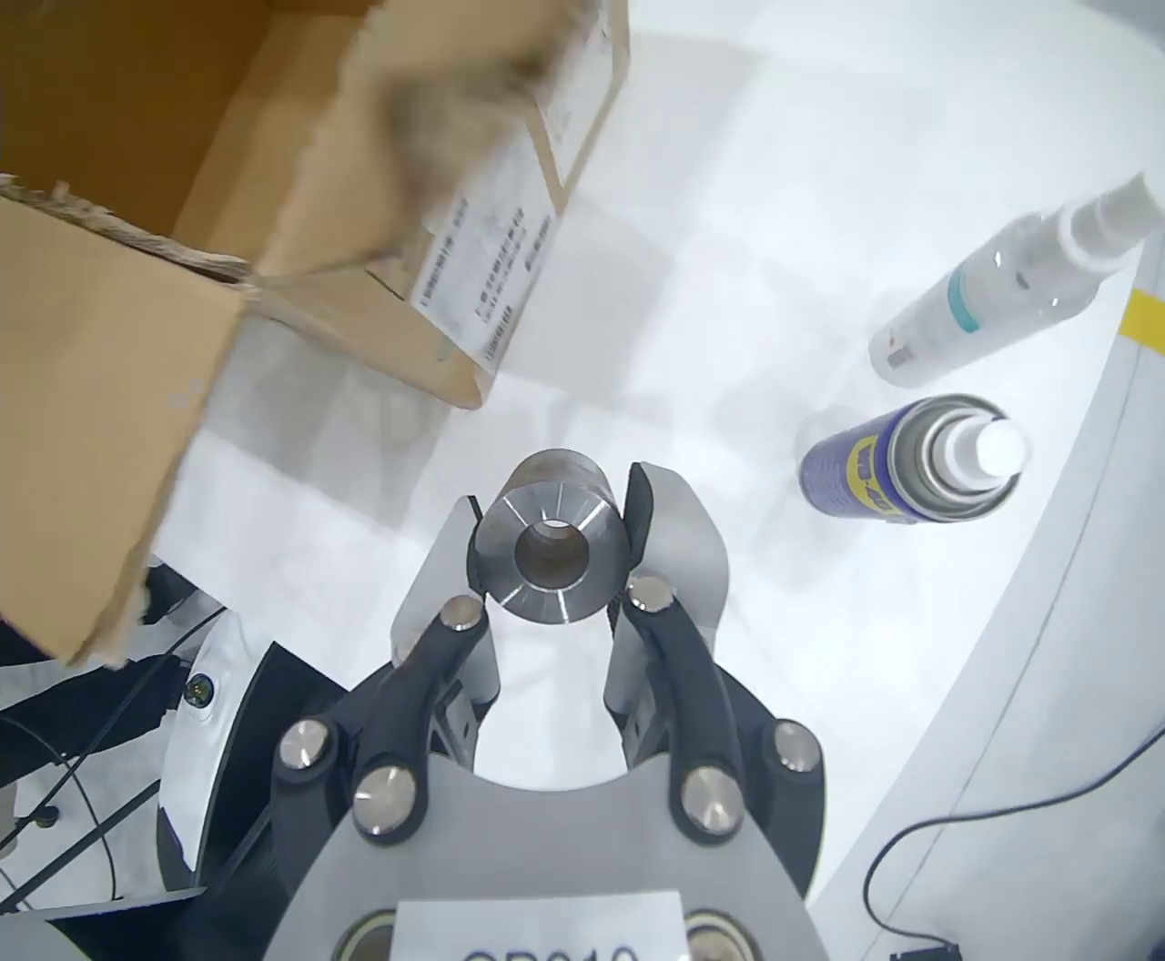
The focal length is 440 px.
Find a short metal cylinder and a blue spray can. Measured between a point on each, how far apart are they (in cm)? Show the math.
Short metal cylinder: pixel (551, 505), depth ≈ 10.5 cm
Blue spray can: pixel (901, 464), depth ≈ 14.1 cm
Offset in the image plane ≈ 11.8 cm
Depth offset = 14.1 − 10.5 = 3.6 cm
Total distance = √(offset in the image plane² + depth offset²) = √(11.8² + 3.6²) = 12.3 cm
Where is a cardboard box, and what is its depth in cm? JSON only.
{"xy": [110, 364], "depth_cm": 12.1}
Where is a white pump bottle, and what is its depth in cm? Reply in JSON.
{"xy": [992, 292], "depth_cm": 13.9}
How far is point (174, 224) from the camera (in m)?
0.323
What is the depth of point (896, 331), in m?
0.200
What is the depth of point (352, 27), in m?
0.289
